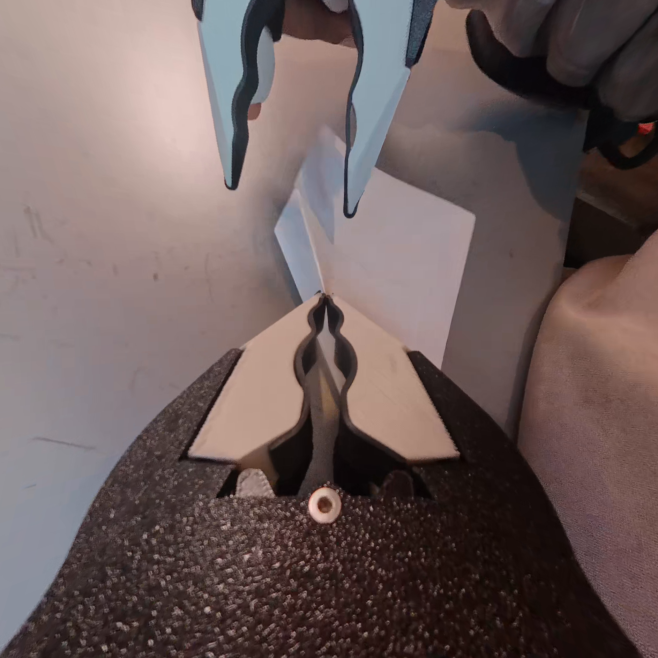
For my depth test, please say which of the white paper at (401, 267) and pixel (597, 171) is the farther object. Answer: pixel (597, 171)
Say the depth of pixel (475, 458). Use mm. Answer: 65 mm
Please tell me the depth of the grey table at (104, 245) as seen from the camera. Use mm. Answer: 165 mm
